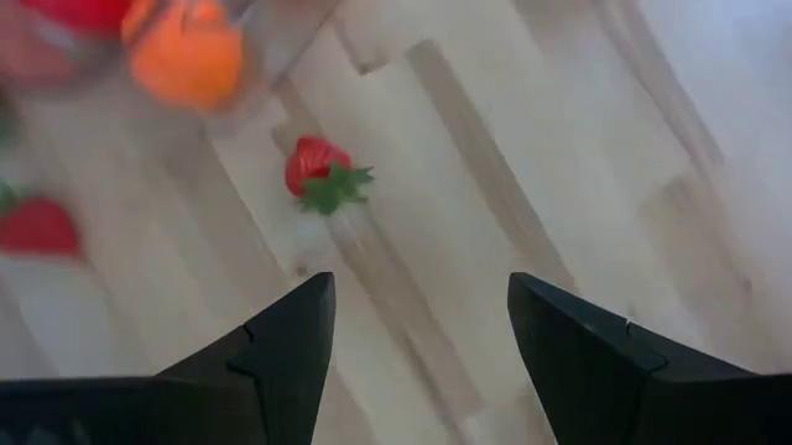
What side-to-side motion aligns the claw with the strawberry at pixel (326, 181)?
4.3 centimetres left to line up with the strawberry at pixel (326, 181).

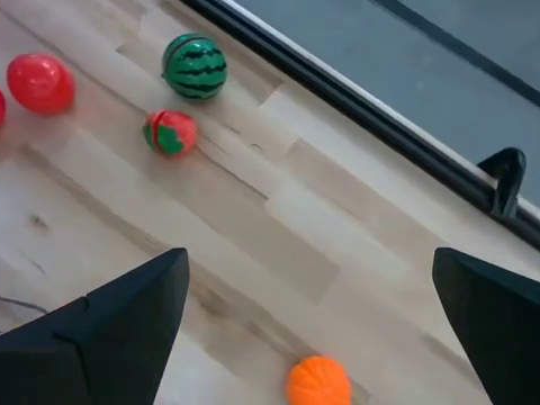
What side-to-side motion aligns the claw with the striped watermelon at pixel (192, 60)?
10.0 centimetres left to line up with the striped watermelon at pixel (192, 60).

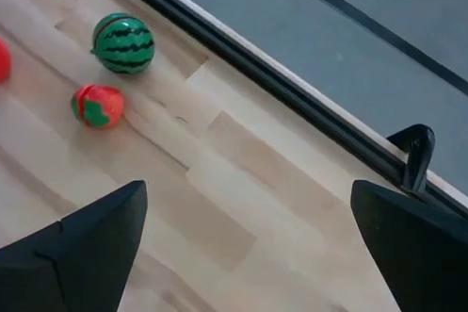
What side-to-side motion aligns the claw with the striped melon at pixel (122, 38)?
11.6 centimetres left to line up with the striped melon at pixel (122, 38).

